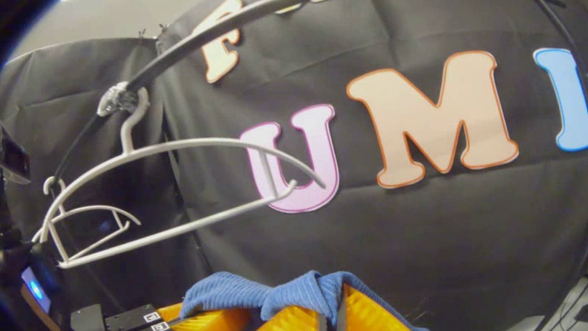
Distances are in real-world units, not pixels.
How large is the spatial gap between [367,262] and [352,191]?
22.6cm

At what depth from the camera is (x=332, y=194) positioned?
58.9 centimetres

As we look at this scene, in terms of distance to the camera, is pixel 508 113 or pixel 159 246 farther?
pixel 159 246

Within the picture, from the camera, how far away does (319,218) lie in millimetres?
607

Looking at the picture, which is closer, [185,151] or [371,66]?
[371,66]

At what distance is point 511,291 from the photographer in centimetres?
34.8

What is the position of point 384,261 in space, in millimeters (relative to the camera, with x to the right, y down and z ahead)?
(231, 282, 535)

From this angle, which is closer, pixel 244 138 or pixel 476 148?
pixel 476 148

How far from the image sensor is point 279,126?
655 mm

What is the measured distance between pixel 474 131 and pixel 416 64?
0.693ft

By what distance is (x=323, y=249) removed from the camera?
615 millimetres

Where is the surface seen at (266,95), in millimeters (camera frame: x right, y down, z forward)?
(-82, -228, 655)

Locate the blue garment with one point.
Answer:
(268, 295)

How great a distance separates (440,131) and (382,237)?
0.324 meters

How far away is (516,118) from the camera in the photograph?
0.335 meters

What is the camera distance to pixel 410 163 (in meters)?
0.485

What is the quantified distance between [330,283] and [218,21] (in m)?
0.241

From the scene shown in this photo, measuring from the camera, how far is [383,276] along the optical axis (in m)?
0.537
